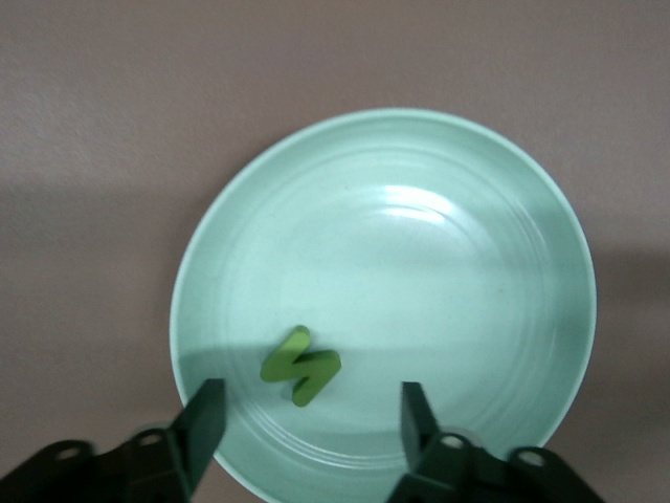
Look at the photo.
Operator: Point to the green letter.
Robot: [300, 367]
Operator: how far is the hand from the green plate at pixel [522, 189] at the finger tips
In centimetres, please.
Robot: Around 13.6 centimetres
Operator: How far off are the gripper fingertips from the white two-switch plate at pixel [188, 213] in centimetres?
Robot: The camera can't see the white two-switch plate from here.
